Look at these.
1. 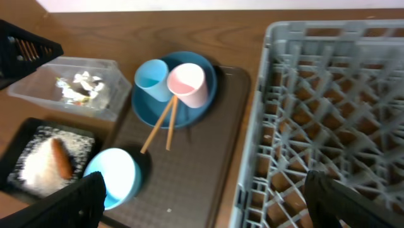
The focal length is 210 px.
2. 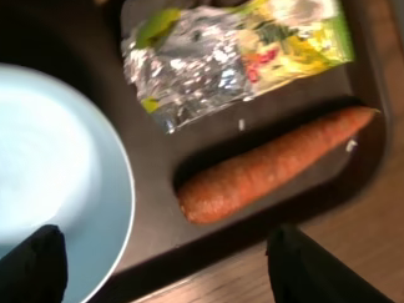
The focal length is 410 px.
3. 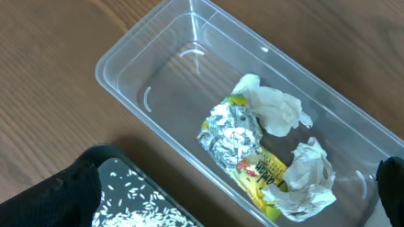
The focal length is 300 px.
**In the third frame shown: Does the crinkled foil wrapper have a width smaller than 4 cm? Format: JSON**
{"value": false}

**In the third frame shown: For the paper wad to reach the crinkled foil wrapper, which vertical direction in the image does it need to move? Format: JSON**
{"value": "up"}

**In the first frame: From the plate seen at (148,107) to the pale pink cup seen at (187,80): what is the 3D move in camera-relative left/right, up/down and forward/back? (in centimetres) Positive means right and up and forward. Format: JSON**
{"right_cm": 10.0, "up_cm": 5.6, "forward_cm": -6.5}

